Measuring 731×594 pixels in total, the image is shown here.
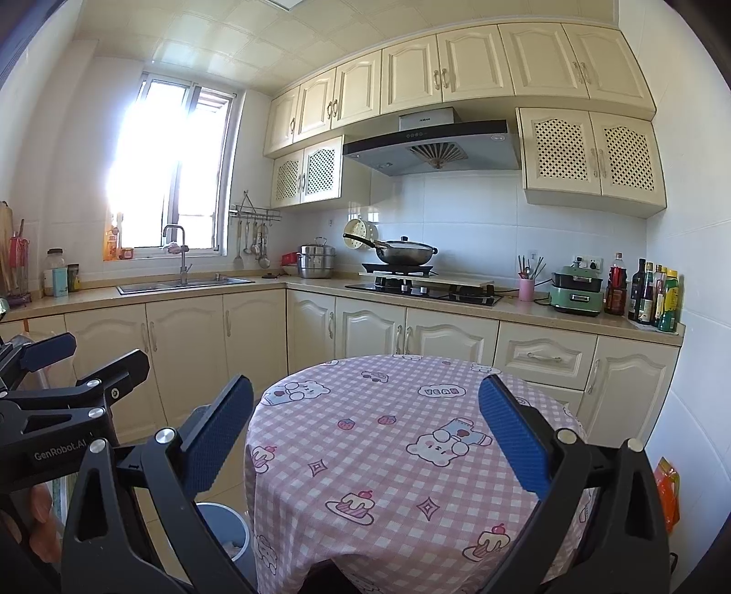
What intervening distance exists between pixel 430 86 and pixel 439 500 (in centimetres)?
163.9

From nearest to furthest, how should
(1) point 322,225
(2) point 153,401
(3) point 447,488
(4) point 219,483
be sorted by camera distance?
(3) point 447,488
(4) point 219,483
(2) point 153,401
(1) point 322,225

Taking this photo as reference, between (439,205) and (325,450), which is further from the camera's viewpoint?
(439,205)

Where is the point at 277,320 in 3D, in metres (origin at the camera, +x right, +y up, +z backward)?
(-0.534, -0.143, -1.666)

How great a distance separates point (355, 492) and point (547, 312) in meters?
1.065

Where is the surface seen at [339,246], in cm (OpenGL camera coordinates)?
(-19.5, 39.2, -215.4)

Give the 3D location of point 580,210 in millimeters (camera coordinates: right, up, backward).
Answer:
(1184, 472, -1152)

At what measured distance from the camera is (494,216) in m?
1.470

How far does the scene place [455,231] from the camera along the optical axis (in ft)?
5.329

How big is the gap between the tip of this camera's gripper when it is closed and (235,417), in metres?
0.063

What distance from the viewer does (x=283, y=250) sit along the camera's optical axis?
230.1 cm

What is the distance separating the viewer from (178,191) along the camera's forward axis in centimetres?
156.8

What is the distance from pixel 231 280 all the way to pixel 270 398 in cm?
145.7

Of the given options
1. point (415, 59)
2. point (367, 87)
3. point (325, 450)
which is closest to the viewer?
point (325, 450)

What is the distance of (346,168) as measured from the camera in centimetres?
172.4

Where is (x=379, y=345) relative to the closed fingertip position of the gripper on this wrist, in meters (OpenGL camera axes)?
(0.072, -0.193, -1.197)

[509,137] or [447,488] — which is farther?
[509,137]

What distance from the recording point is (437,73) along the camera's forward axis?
1.115 meters

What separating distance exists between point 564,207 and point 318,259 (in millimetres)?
1636

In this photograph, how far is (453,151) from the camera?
4.311 ft

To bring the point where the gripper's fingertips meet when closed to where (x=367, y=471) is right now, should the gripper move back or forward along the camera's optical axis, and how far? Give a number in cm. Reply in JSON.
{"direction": "forward", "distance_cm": 17.5}

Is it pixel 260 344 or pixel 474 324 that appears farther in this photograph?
pixel 260 344

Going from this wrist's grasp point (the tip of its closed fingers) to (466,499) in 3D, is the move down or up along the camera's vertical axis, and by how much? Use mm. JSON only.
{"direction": "down", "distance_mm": 193}

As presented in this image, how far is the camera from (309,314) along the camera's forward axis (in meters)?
1.591

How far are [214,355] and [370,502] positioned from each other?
1345 mm

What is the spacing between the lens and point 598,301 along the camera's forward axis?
2.775 ft

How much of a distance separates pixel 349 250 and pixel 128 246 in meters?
1.618
